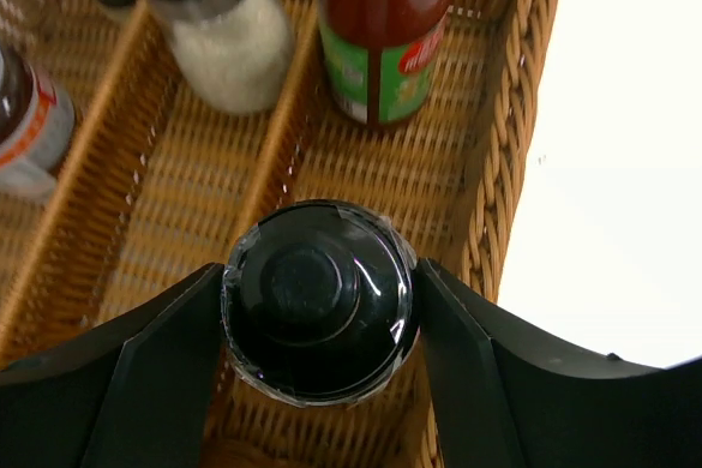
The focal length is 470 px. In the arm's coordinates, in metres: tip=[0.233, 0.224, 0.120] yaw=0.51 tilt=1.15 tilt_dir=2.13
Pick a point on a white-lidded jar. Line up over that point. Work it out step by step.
White-lidded jar: pixel (13, 119)
Spot straight below the gripper: (321, 271)
Gap right in the picture ≈ -0.131 m
Gap up in the picture ≈ 0.069 m
Picture right, in the arm's axes = (cos(yaw), sin(yaw)) = (cos(0.51), sin(0.51)) = (0.873, 0.488)
Picture up, in the arm's axes = (-sin(yaw), cos(yaw)) = (-0.488, 0.873)
Move = gap right × picture right + gap up × picture up = -0.131 × (0.873, 0.488) + 0.069 × (-0.488, 0.873) = (-0.148, -0.004) m
New position = tip + move = (0.233, 0.224) + (-0.148, -0.004) = (0.085, 0.220) m
Length of the move = √((-0.148)² + (-0.004)²) = 0.148 m
Lined up before the move (within 0.02 m)? 0.148 ≥ 0.02, so no
